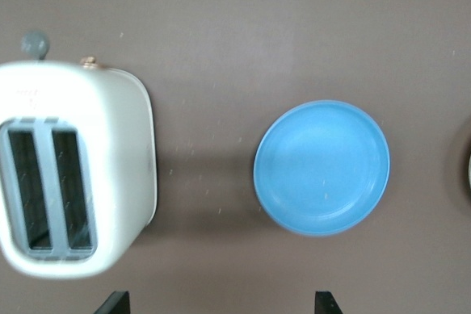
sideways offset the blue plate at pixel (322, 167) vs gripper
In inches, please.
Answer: right by 5.1
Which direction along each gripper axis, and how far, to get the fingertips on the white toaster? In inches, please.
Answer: left by 6.9, up by 2.4 and forward by 6.8
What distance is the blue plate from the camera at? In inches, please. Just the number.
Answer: 18.5
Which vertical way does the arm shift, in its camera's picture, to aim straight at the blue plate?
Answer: up
